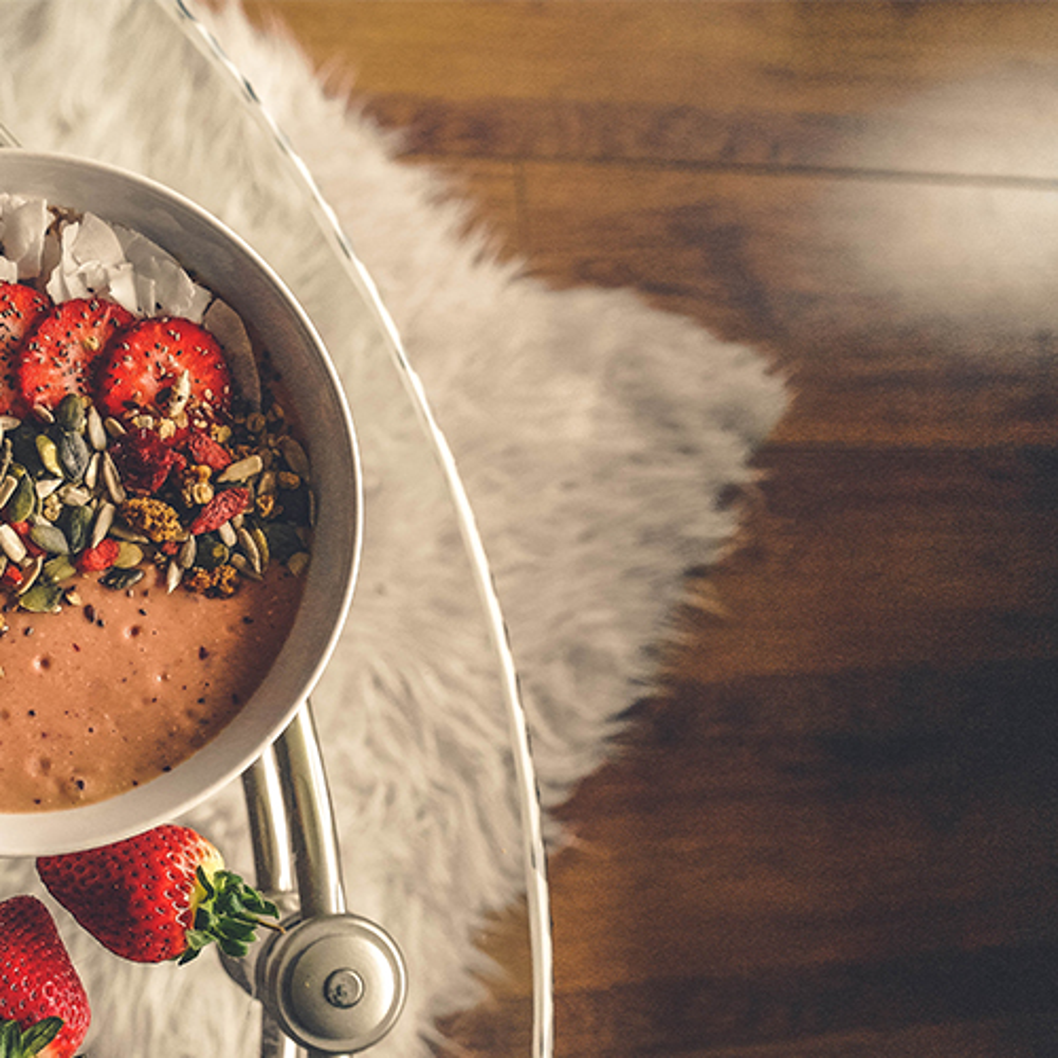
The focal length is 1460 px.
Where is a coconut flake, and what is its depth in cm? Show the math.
Pixel: (235, 350)
Edges: (214, 299), (259, 407)
Size in pixels = √((259 − 214)² + (407 − 299)²) = 117 px
Actual size ≈ 2.4 cm
Distance from the camera = focal length × actual size ÷ size in pixels = 1460 × 2.4 ÷ 117 = 29.9 cm
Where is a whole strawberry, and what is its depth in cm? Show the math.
Pixel: (157, 896)
Edges: (39, 872), (276, 915)
Size in pixels = √((276 − 39)² + (915 − 872)²) = 241 px
Actual size ≈ 4.8 cm
Distance from the camera = focal length × actual size ÷ size in pixels = 1460 × 4.8 ÷ 241 = 29.1 cm
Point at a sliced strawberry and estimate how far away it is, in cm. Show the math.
Pixel: (163, 369)
Edges: (98, 377), (227, 365)
Size in pixels = √((227 − 98)² + (377 − 365)²) = 130 px
Actual size ≈ 2.7 cm
Distance from the camera = focal length × actual size ÷ size in pixels = 1460 × 2.7 ÷ 130 = 30.3 cm
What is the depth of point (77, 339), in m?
0.302
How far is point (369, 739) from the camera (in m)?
0.326
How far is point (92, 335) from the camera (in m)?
0.303
